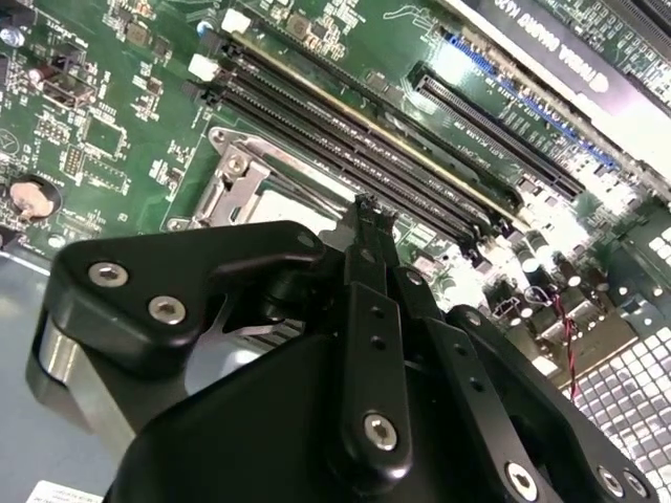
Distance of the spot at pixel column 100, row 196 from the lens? ~20.5 cm
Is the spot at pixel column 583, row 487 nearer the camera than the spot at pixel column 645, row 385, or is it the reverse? the spot at pixel column 583, row 487
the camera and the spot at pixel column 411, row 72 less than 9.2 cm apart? no
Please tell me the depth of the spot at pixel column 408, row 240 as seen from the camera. ~21.1 cm
